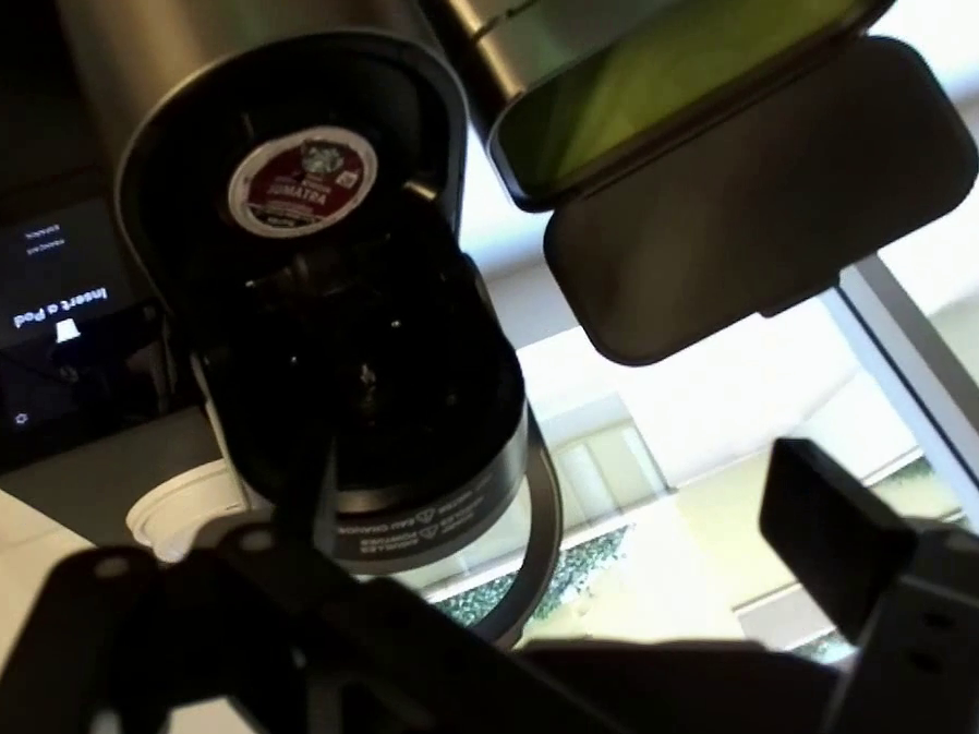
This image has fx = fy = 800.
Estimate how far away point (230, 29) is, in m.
0.21
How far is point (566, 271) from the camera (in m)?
0.49
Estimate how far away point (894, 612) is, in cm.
9.3
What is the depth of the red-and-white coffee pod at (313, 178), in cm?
26.3
